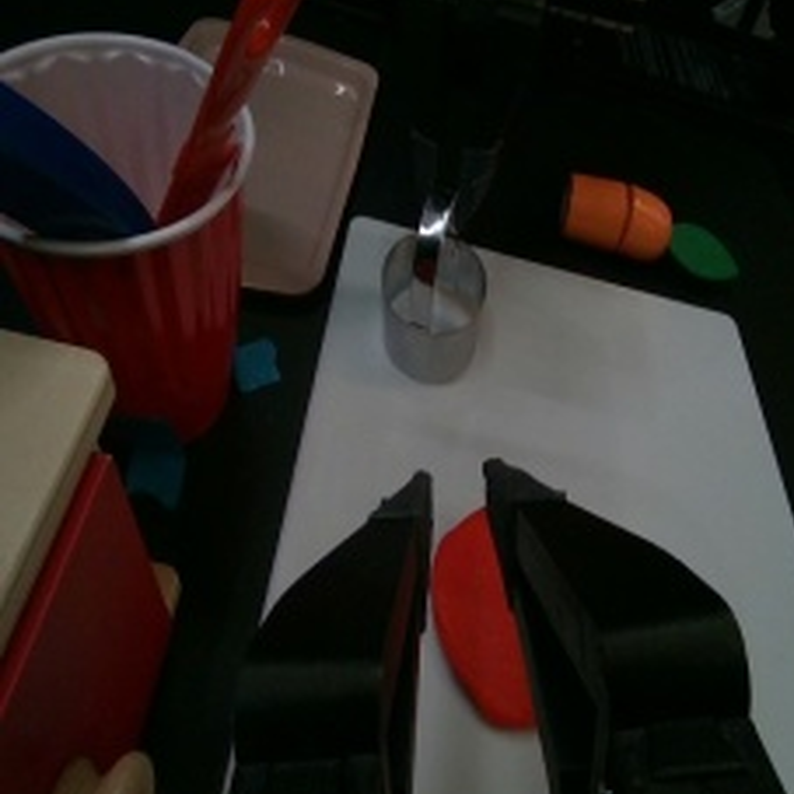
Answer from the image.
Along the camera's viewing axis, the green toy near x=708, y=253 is fifteen inches out.
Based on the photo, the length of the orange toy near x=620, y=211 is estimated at three inches.
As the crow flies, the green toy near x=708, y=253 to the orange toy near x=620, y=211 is three inches.
